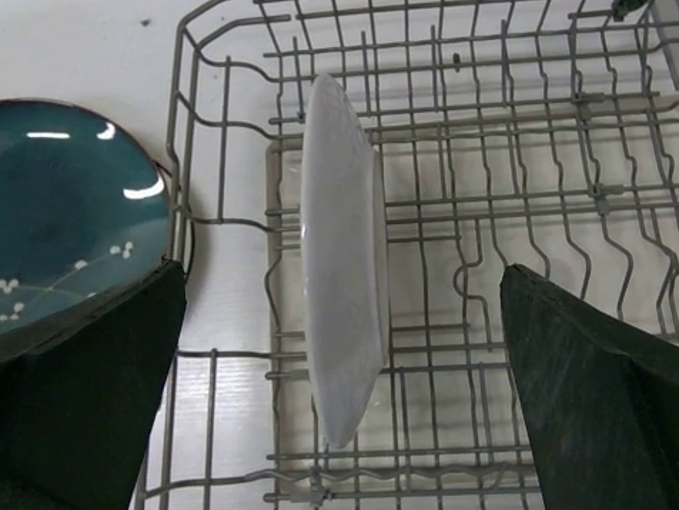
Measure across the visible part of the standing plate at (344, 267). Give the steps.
Physical size: about 19.1 cm
Opposite edges: (337, 81), (351, 441)
Size in pixels = sqrt((351 - 337)^2 + (441 - 81)^2) = 360 px
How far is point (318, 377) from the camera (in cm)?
24.4
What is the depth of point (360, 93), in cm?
50.4
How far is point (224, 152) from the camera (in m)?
0.539
